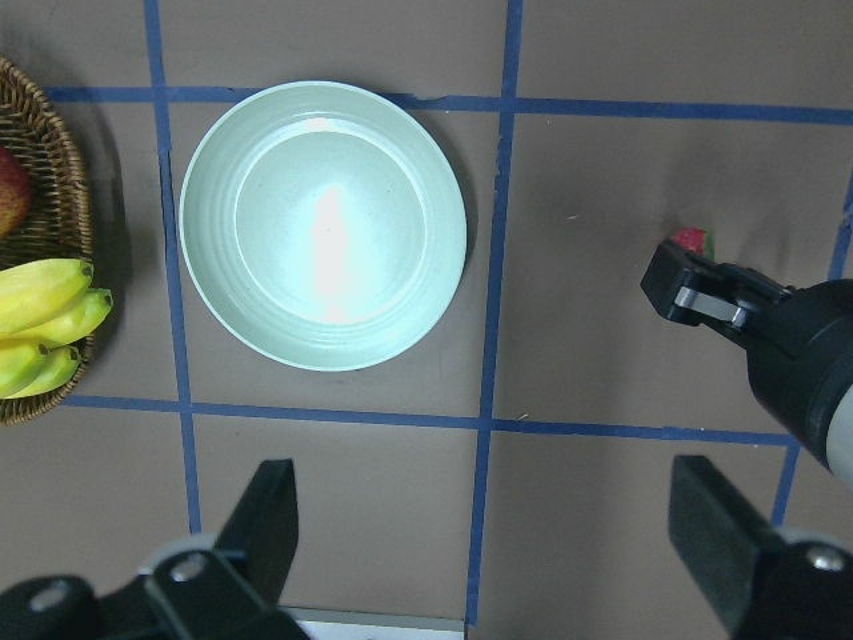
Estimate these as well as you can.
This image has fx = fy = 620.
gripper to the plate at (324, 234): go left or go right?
Going by the photo, left.

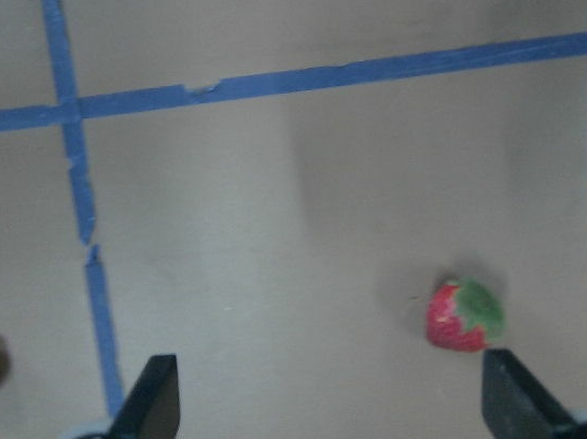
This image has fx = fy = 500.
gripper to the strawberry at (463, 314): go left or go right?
Going by the photo, right.

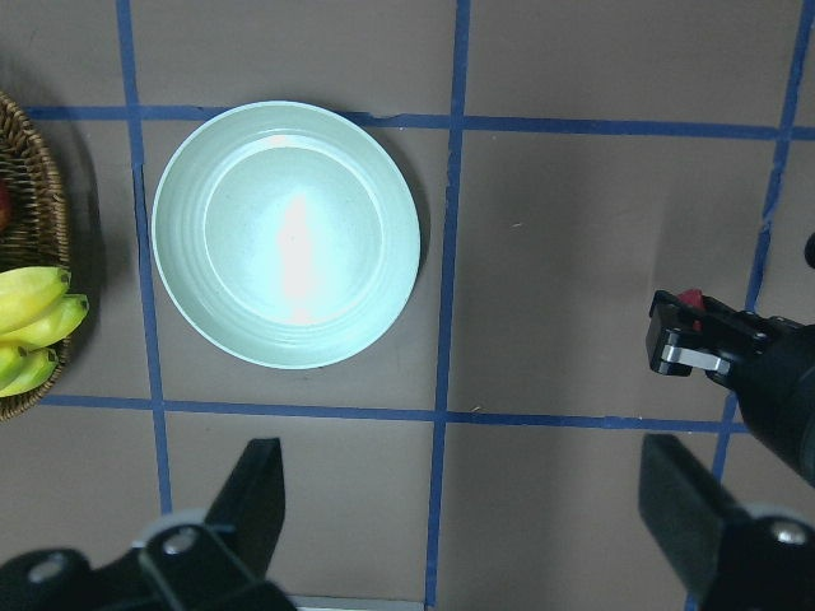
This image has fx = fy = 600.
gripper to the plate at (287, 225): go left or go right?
Going by the photo, left.

